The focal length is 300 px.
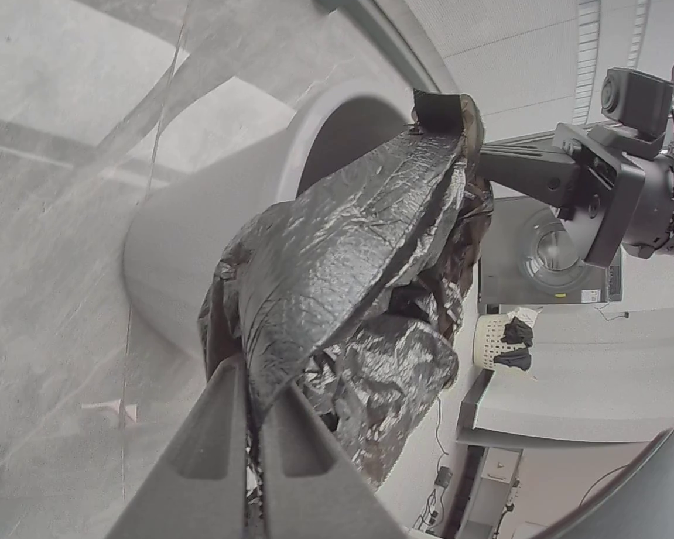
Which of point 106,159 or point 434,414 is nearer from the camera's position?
point 106,159

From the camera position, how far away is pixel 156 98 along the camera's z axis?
0.248 m

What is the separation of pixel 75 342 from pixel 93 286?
5.6cm

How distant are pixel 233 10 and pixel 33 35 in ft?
0.965

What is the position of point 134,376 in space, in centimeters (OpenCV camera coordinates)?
(-19.7, 12.2, 26.5)

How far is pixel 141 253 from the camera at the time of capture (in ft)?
0.758

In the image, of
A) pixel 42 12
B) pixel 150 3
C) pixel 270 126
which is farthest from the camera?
pixel 270 126

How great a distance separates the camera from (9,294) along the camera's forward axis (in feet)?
0.520

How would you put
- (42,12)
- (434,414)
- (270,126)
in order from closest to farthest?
(42,12) < (270,126) < (434,414)

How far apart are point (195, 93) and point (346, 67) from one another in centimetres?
41.3

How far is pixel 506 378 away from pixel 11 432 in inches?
78.89

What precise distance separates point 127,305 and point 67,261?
74 millimetres

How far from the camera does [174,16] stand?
0.246m

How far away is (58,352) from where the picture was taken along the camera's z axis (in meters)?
0.199

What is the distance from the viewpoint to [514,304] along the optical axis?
5.655 feet

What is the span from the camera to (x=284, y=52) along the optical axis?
411 millimetres

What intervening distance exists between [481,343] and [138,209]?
1.781 metres

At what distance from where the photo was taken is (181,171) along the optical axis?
0.285 meters

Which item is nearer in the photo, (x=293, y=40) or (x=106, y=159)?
(x=106, y=159)

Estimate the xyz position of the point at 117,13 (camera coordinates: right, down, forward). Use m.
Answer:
(-0.222, -0.272, 0.189)

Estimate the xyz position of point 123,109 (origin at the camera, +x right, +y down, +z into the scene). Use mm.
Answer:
(-208, -156, 221)

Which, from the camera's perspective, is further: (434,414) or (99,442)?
(434,414)

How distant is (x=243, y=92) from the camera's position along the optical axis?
34.7cm
